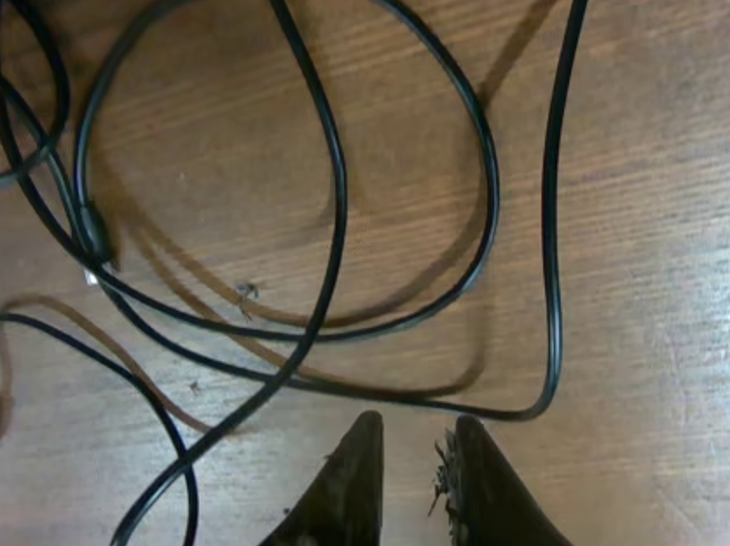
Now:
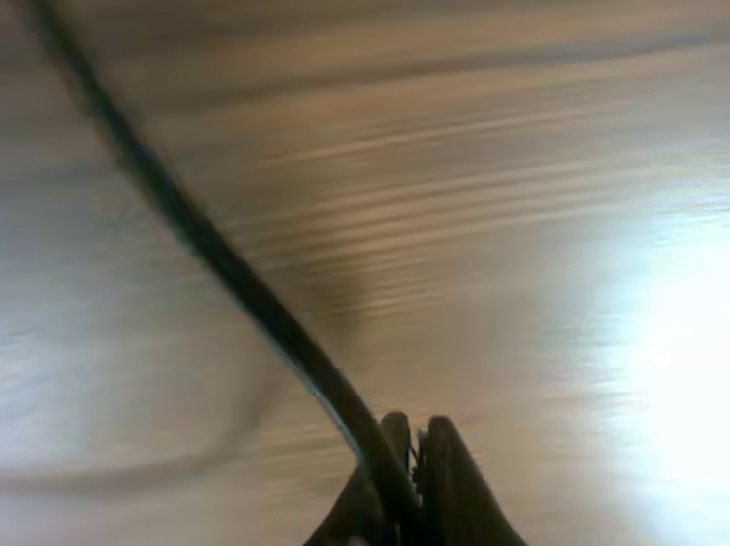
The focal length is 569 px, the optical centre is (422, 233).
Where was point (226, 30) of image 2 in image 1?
out of view
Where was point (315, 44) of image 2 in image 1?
out of view
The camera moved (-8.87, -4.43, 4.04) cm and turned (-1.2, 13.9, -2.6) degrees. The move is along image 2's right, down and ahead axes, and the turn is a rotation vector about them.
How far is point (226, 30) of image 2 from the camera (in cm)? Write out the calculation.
In image 1: out of view, so can't triangulate
Depth ≈ 8.9 cm
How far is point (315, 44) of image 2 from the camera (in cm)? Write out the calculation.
In image 1: out of view, so can't triangulate
Depth ≈ 9.1 cm
